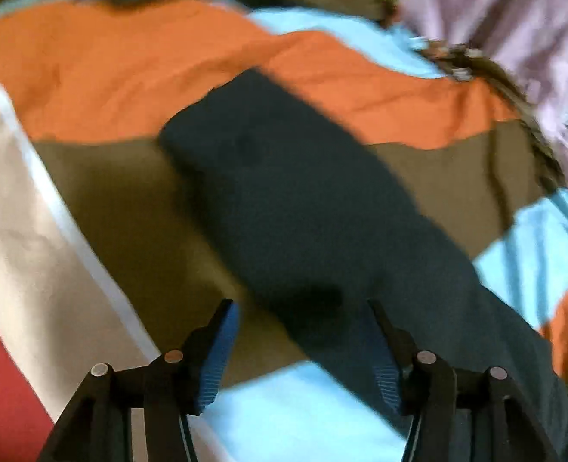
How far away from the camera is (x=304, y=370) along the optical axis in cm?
15.1

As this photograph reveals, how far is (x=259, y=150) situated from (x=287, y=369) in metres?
0.133

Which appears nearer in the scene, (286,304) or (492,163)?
(286,304)

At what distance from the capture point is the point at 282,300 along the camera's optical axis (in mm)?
144

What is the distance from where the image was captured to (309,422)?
0.454 feet

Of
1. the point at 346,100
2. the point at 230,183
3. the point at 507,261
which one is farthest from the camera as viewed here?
the point at 507,261

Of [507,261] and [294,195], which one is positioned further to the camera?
[507,261]

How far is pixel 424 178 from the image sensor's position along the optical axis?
9.71 inches

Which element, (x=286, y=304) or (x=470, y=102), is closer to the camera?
(x=286, y=304)

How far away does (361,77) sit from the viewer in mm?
242

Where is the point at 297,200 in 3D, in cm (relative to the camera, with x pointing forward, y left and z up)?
(14.1, -0.8, 1.7)

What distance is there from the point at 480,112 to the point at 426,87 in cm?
11.7

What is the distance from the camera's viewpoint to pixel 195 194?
0.143 meters

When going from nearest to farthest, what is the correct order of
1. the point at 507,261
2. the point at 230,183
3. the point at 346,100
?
the point at 230,183, the point at 346,100, the point at 507,261

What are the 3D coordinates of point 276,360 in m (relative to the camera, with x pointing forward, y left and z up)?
(0.147, 0.005, -0.079)

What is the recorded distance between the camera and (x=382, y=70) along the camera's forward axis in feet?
0.850

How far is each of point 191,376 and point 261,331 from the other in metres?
0.080

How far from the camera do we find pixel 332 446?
13.3cm

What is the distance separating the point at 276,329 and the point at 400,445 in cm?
15.1

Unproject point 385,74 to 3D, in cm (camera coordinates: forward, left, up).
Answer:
(26.0, -12.1, 19.3)

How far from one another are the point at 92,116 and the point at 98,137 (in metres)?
0.022

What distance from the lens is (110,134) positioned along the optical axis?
138mm

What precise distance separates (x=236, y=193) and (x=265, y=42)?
0.174 meters
